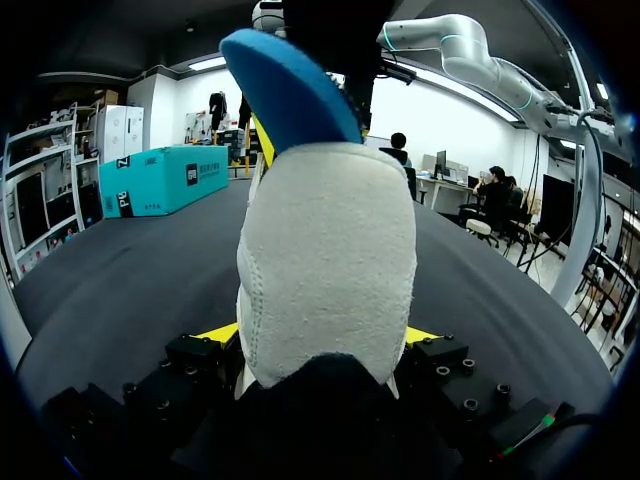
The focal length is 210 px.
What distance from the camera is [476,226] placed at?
6.344 feet

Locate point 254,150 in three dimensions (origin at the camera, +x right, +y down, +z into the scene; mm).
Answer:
(-857, -1275, 2559)

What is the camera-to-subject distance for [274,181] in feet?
0.20

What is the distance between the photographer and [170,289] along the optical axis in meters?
0.17

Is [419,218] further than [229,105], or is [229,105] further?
[229,105]

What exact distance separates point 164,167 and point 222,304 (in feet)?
1.24

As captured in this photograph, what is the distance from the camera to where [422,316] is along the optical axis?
16.0 cm

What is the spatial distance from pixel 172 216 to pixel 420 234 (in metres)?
0.51

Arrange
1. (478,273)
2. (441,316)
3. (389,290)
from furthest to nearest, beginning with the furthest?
(478,273)
(441,316)
(389,290)

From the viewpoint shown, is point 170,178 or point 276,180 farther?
point 170,178

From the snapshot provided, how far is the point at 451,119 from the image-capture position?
2.75 meters

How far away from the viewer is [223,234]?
0.30 meters

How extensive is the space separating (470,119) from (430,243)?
4.35m

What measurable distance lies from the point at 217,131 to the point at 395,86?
9.407ft

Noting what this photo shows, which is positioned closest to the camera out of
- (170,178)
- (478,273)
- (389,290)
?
(389,290)

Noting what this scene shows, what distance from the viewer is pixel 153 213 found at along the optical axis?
380mm

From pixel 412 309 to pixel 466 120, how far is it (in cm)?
443.7

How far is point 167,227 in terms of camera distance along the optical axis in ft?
1.05

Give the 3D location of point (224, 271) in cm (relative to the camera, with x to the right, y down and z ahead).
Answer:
(-10.1, 2.9, 21.1)

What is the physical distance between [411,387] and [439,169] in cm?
367.4

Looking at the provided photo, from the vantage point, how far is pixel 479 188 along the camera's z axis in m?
2.15

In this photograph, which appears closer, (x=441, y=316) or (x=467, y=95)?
(x=441, y=316)

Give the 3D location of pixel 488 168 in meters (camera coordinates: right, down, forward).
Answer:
(3.487, -1.567, 3.060)
